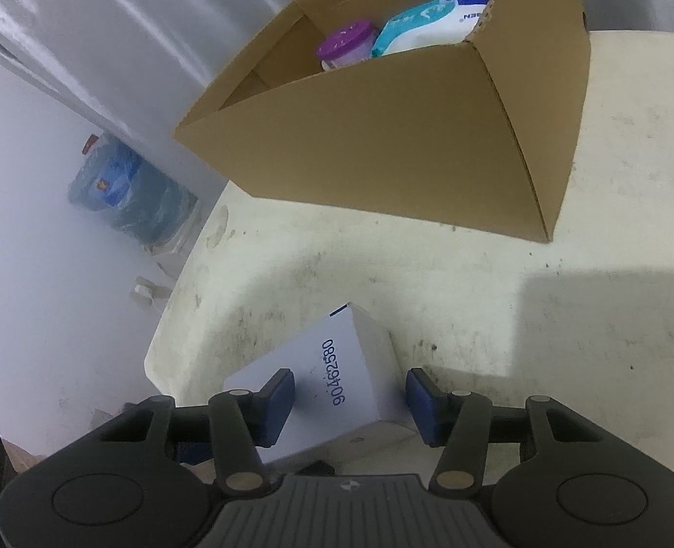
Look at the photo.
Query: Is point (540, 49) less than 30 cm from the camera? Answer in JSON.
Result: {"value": true}
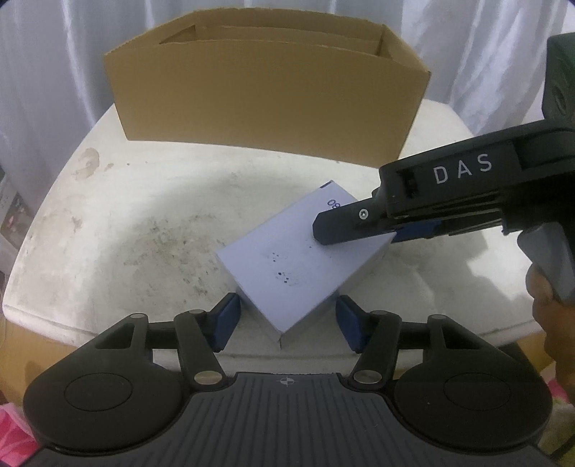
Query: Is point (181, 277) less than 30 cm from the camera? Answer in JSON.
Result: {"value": true}
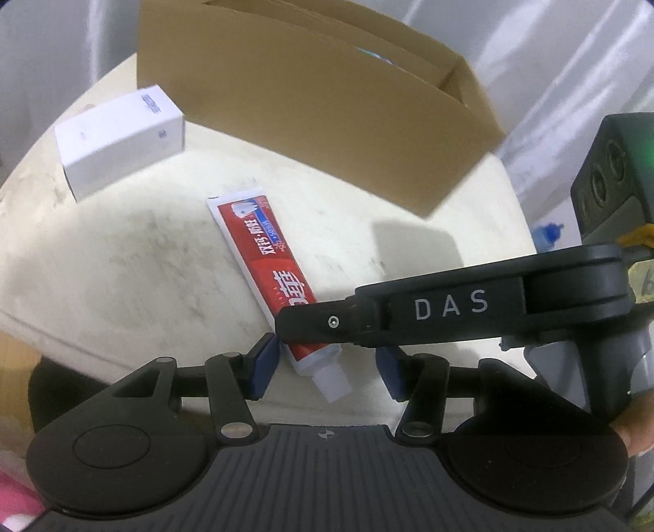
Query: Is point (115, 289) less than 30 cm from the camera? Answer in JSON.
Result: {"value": true}
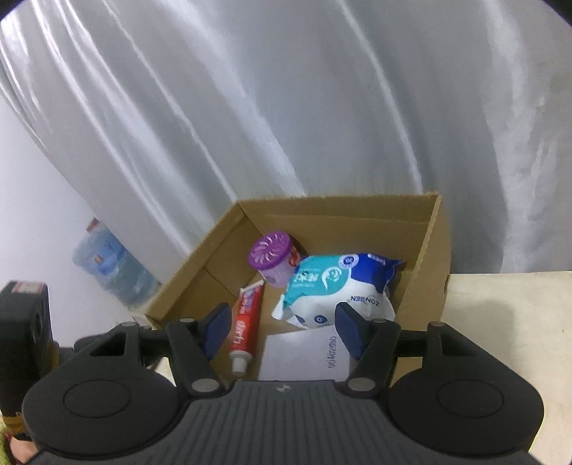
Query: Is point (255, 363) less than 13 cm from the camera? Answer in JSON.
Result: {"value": false}
